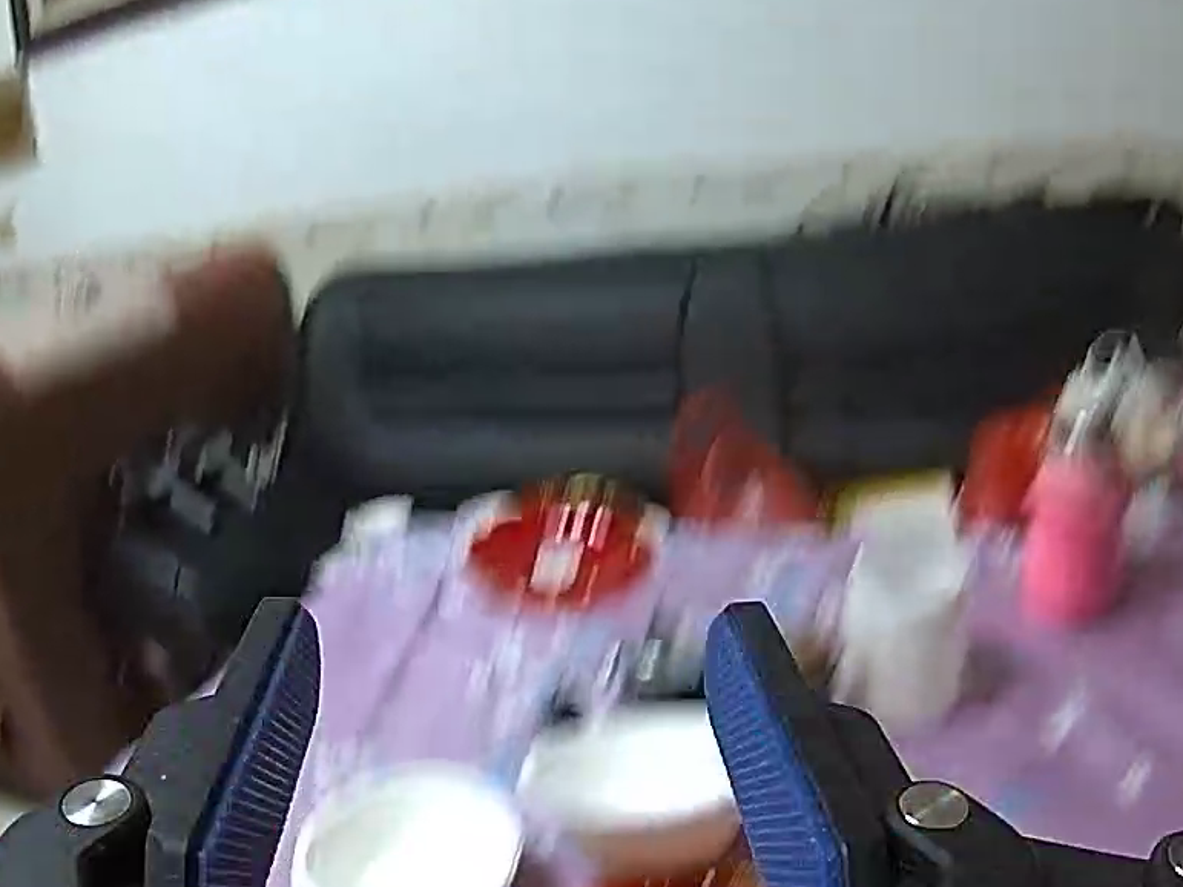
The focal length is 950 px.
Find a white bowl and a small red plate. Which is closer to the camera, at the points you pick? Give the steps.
White bowl: pixel (637, 786), depth ≈ 55.4 cm
Small red plate: pixel (577, 544), depth ≈ 89.0 cm
Depths: 55.4 < 89.0
Closer to the camera: white bowl
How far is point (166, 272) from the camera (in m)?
1.871
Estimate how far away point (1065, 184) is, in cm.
156.8
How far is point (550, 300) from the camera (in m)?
1.768
